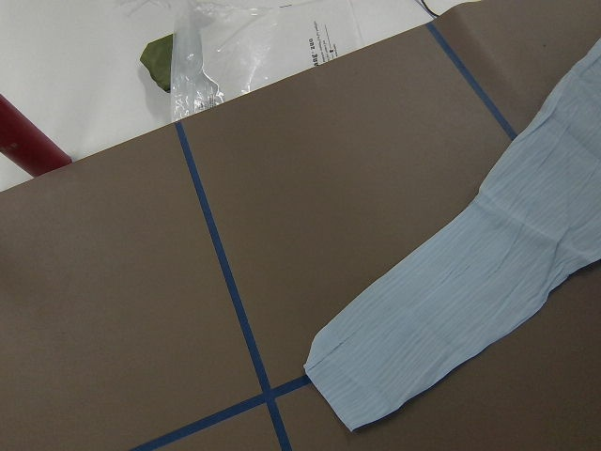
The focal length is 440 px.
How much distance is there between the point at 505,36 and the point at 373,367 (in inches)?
19.77

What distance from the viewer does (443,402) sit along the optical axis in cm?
44.9

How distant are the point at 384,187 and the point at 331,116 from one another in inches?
5.25

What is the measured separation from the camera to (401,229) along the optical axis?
52.9 cm

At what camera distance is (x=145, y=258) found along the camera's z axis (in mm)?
553

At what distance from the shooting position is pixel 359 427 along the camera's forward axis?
0.449m

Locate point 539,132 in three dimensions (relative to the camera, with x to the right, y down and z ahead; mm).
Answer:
(304, -121, 555)

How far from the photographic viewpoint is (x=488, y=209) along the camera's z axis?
1.720 ft

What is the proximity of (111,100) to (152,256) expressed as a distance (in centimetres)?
39.5

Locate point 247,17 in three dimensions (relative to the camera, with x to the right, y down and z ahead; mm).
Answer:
(-101, -397, 822)

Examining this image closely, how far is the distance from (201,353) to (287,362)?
0.328ft

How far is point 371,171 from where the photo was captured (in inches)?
22.25

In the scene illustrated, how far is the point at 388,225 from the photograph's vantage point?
1.748 feet

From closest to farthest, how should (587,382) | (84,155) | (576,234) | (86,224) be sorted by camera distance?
(587,382) < (576,234) < (86,224) < (84,155)

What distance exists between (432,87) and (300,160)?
21.2 cm

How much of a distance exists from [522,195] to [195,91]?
52.7 centimetres

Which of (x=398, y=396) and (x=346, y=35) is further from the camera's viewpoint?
(x=346, y=35)

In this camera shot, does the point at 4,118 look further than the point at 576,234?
Yes

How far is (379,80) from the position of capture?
2.039 feet

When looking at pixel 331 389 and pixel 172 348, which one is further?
pixel 172 348

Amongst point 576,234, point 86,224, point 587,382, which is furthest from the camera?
point 86,224

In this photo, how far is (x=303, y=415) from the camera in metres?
0.459

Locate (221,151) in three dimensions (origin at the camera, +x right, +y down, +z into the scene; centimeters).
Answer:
(-11.1, -10.6, 60.5)
